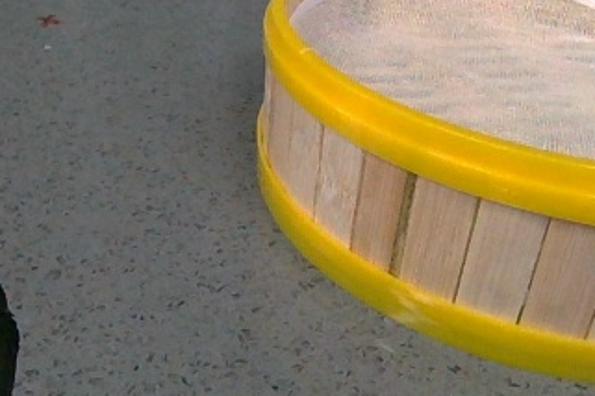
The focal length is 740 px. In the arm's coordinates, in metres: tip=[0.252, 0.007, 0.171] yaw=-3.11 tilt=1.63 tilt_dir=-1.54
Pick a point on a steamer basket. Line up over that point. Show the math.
Steamer basket: at (501, 247)
Going straight down, the gripper lands: below the image
Error right in the image ≈ 0.058 m
Error up in the image ≈ 0.083 m
Image right, in the arm's axes = (cos(yaw), sin(yaw)) = (cos(-3.11), sin(-3.11)) = (-1.000, -0.032)
Image up, in the arm's axes = (-sin(yaw), cos(yaw)) = (0.032, -1.000)
Move = error right × image right + error up × image up = 0.058 × (-1.000, -0.032) + 0.083 × (0.032, -1.000) = (-0.055, -0.085) m
New position = tip + move = (0.252, 0.007) + (-0.055, -0.085) = (0.197, -0.078) m
Distance to move = √((-0.055)² + (-0.085)²) = 0.101 m
Lined up before moving (within 0.02 m)? 0.101 ≥ 0.02, so no
